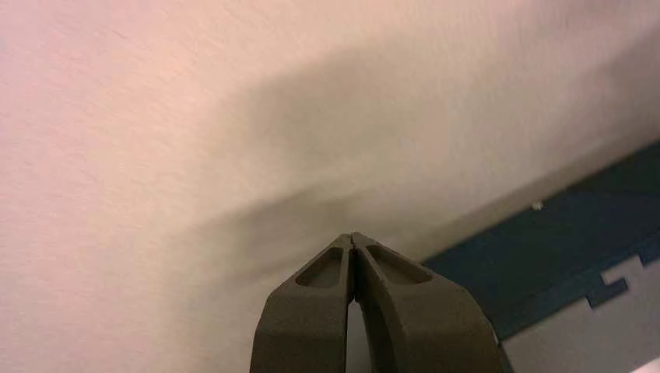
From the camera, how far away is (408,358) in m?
0.069

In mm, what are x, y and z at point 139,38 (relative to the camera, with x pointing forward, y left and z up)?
(184, 104, 83)

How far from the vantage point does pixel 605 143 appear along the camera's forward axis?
0.692 ft

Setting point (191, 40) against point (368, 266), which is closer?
point (368, 266)

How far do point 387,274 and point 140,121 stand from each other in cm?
16.4

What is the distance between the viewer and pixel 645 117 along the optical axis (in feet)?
0.696

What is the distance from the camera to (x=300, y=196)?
0.647ft

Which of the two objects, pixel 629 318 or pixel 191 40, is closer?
pixel 629 318

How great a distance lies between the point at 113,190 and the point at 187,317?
0.084 meters

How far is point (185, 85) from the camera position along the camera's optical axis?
0.187 meters

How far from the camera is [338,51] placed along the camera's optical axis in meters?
0.193

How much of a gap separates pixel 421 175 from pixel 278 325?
0.496 feet

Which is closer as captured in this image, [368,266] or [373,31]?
[368,266]

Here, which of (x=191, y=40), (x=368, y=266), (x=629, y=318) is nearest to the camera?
(x=368, y=266)

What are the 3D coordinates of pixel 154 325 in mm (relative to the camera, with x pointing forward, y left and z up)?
(195, 102, -80)

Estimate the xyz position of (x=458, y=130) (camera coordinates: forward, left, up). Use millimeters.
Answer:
(202, -77, 35)

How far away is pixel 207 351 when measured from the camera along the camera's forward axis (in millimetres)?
199

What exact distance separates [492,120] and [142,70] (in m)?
0.205

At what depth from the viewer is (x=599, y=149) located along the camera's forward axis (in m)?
0.211

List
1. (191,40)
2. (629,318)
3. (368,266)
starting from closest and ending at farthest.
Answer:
(368,266)
(629,318)
(191,40)

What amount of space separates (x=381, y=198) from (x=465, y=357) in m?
0.135

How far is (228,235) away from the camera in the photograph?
0.195 m

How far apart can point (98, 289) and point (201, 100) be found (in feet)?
0.406
